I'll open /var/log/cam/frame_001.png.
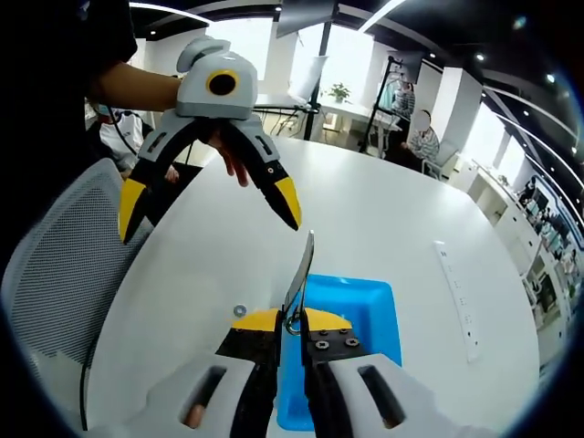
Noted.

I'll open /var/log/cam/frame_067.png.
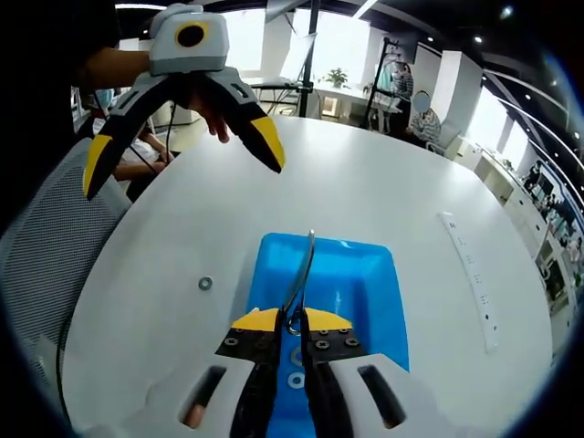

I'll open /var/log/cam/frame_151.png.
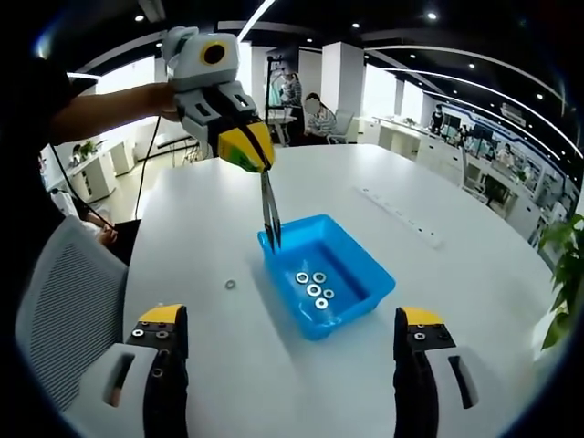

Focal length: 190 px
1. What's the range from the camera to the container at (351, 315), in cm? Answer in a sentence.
The container at (351, 315) has a depth from the camera of 17.5 cm.
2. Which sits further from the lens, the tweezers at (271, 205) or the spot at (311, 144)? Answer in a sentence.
Between the spot at (311, 144) and the tweezers at (271, 205), the object deeper in the scene is the spot at (311, 144).
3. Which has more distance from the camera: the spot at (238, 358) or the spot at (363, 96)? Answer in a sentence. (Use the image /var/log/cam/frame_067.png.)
Of the pair the spot at (363, 96) and the spot at (238, 358), the one farther out is the spot at (363, 96).
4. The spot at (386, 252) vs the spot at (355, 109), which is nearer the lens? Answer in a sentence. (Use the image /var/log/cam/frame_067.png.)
From the camera's viewpoint, the closer of the spot at (386, 252) and the spot at (355, 109) is the spot at (386, 252).
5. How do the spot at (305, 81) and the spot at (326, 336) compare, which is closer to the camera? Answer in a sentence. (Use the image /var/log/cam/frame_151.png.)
In the comparison between the spot at (305, 81) and the spot at (326, 336), the closer to the camera is the spot at (326, 336).
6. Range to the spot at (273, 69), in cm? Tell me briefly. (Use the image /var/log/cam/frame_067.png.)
The depth of the spot at (273, 69) is 279.5 cm.
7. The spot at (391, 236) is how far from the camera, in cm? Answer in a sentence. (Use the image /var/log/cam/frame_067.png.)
The estimated depth of the spot at (391, 236) from the camera is 25.6 cm.
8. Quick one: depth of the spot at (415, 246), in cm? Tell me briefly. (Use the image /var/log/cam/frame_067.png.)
The scene depth at the spot at (415, 246) is 24.8 cm.
